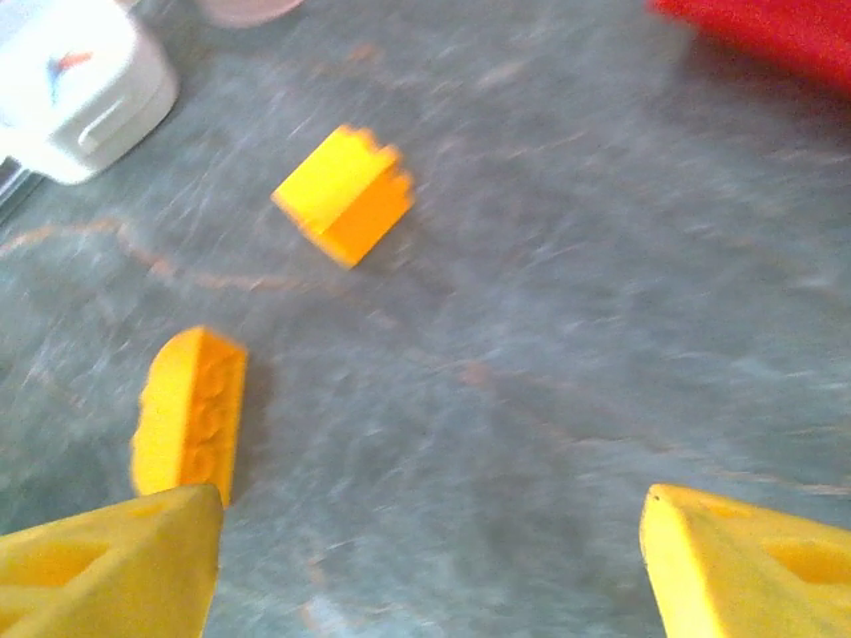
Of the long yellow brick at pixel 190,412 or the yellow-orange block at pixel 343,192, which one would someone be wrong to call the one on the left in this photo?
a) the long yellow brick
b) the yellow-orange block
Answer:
b
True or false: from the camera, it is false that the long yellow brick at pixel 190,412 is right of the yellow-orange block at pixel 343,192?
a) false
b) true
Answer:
b
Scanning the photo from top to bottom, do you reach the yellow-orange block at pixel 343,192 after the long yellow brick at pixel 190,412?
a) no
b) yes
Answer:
a
